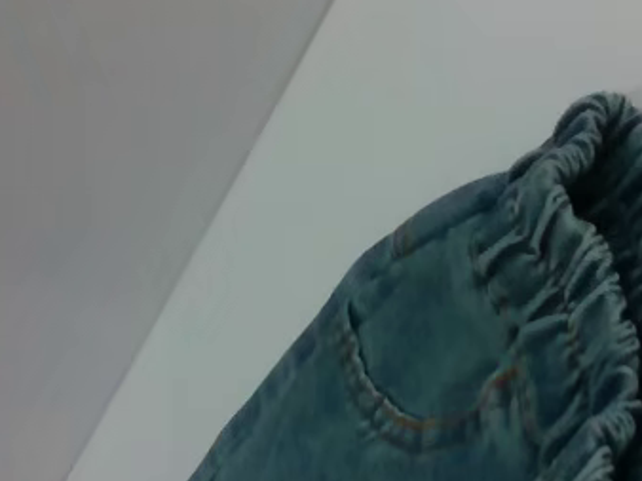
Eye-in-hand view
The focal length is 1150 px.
Question: Identify the one closer to the camera: the spot at pixel (209, 261) or the spot at pixel (633, 196).
Answer: The spot at pixel (633, 196)

Question: Work out how far the spot at pixel (173, 415) is from the camera's viewpoint. Answer in millimeters.
Answer: 509 mm

Question: Which of the two, the spot at pixel (130, 312) or the spot at pixel (405, 453), is further from the camera?
Answer: The spot at pixel (130, 312)

Question: What's the camera's distance to the spot at pixel (380, 94) (millimeters)?
Answer: 400 mm

Question: What's the camera's distance to the spot at pixel (213, 365) (millimeters)?
Answer: 481 mm

Question: Find the distance between the spot at pixel (213, 365) and the spot at pixel (209, 261). Answer in millimeters.
Answer: 52 mm

